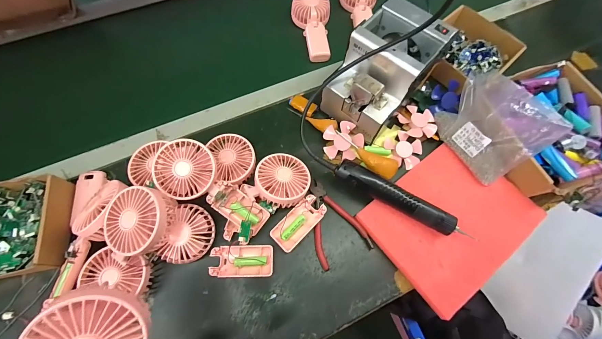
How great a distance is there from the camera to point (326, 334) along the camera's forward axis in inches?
14.97

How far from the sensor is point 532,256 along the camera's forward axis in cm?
62.5

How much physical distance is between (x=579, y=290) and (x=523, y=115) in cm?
46.9

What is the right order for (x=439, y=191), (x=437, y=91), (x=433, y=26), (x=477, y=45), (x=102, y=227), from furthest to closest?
(x=477, y=45)
(x=437, y=91)
(x=439, y=191)
(x=433, y=26)
(x=102, y=227)

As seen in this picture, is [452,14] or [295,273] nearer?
[295,273]

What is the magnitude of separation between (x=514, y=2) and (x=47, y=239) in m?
1.05

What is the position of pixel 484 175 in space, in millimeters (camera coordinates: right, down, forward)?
(311, 11, 453)

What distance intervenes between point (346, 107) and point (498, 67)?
358mm

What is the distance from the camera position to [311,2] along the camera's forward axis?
584mm

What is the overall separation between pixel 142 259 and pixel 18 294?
20.1 centimetres

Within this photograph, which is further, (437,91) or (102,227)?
(437,91)

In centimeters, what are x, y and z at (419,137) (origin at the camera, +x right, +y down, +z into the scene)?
(21.7, -5.9, 49.0)

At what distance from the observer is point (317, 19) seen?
59.3 cm

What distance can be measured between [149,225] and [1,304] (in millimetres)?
260

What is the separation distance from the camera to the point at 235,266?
15.98 inches

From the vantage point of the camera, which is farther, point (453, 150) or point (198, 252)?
point (453, 150)

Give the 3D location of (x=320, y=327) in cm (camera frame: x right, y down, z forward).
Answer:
(2.9, 22.8, 38.3)

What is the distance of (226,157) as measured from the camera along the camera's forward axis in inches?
17.23

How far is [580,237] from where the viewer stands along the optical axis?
58.1cm

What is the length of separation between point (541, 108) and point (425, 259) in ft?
0.90

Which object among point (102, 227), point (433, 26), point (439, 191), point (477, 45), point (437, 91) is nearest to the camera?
point (102, 227)

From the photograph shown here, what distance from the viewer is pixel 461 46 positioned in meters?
0.56

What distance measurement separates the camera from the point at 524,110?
1.280 ft
